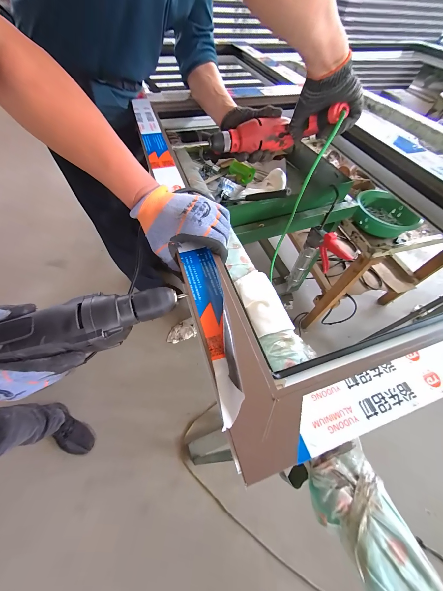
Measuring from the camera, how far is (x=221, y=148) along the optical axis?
507 mm

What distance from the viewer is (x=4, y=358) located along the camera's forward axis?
0.733 ft

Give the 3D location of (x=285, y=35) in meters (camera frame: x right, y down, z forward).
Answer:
(0.091, -0.373, 0.304)

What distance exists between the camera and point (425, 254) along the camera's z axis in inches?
63.08

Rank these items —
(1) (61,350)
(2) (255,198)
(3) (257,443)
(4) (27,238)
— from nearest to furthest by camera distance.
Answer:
(3) (257,443), (1) (61,350), (2) (255,198), (4) (27,238)

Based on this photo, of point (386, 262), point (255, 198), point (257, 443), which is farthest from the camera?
point (386, 262)

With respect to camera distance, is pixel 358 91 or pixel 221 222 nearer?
pixel 221 222

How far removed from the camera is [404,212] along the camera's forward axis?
82.0cm

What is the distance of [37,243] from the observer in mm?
2059

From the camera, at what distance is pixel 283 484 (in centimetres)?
74.6

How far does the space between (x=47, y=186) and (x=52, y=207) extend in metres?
0.189

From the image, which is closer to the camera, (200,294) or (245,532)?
(200,294)

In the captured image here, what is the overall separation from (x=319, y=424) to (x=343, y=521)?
0.358ft

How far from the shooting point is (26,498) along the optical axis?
78.2cm

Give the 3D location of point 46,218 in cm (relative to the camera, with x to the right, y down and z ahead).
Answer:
(-169.9, -75.3, 206.7)

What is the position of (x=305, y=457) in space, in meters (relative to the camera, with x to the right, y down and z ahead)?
(0.069, 0.133, 0.174)

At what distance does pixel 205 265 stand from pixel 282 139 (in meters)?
0.414

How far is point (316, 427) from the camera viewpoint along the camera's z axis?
187mm

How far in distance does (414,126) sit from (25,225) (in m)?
2.871

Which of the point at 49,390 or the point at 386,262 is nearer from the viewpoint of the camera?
the point at 49,390

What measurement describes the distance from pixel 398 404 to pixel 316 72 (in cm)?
49.8

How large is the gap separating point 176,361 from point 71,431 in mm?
489

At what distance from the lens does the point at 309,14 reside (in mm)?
272
